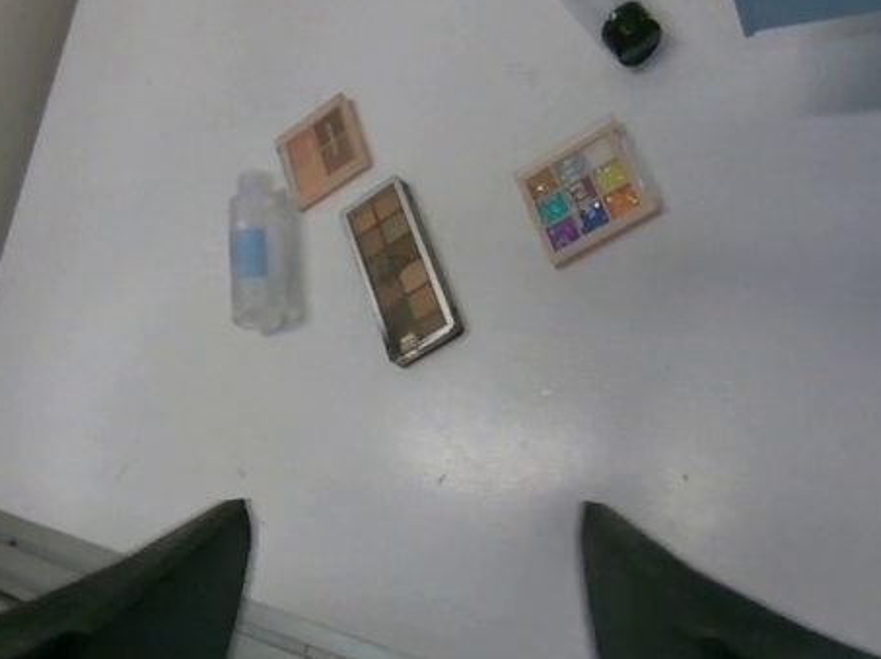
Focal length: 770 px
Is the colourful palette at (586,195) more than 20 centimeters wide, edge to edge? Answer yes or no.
No.
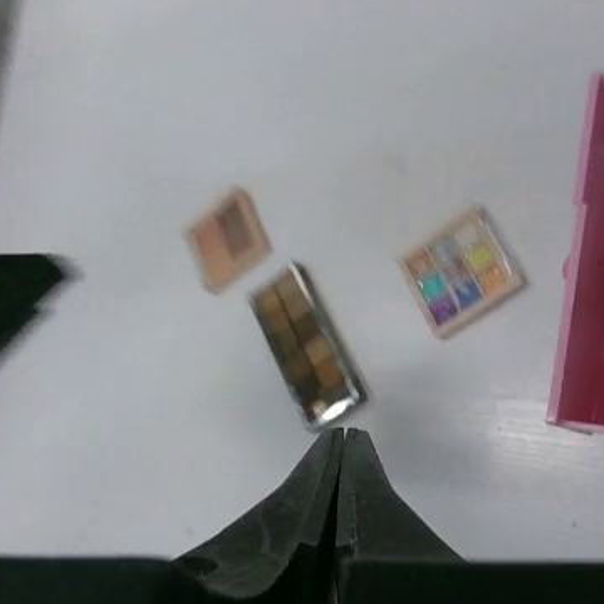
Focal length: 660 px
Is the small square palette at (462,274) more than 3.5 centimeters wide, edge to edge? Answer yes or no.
Yes.
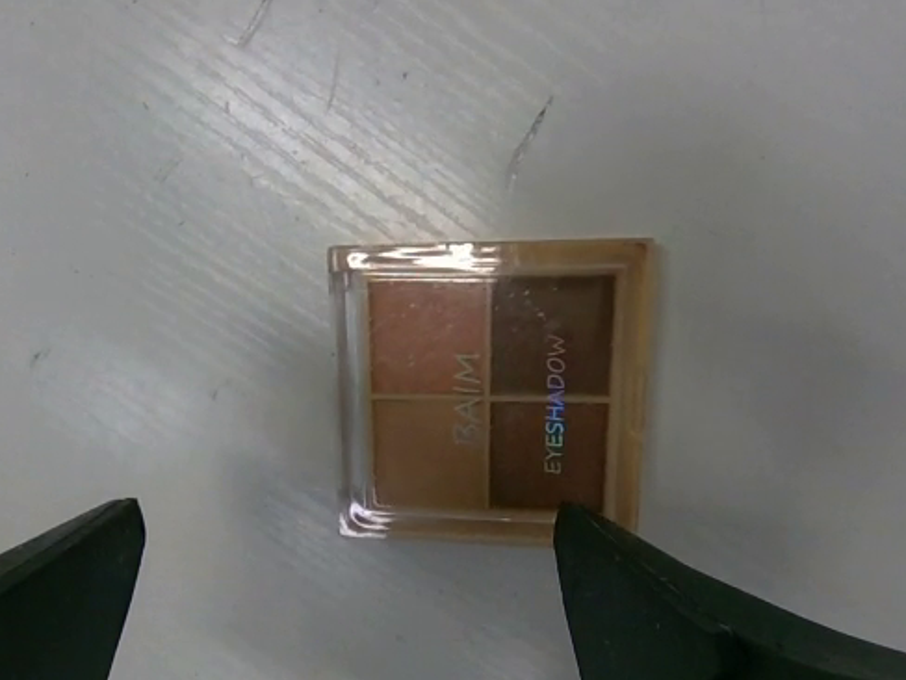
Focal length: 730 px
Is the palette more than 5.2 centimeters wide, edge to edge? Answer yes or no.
Yes.
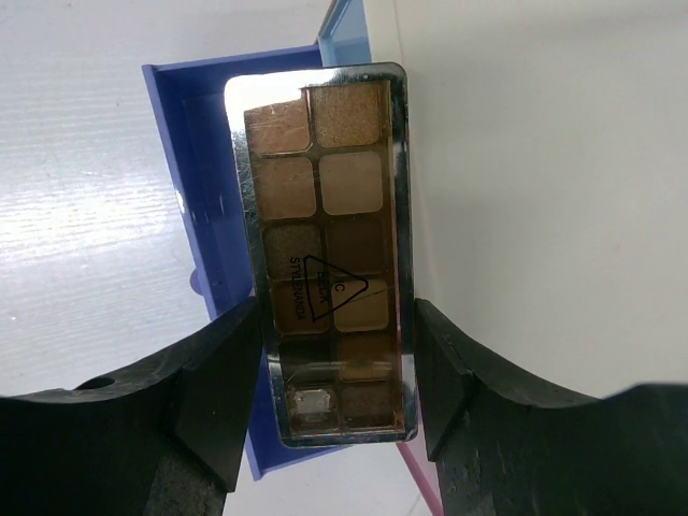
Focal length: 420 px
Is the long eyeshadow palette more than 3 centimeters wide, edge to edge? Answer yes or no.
Yes.
